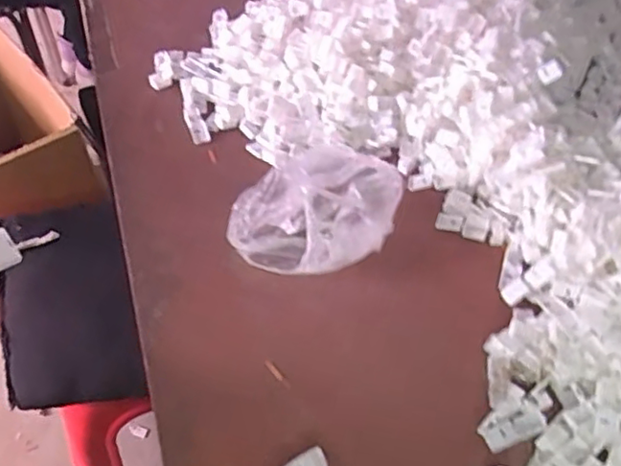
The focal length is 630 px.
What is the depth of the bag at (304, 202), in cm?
64.8
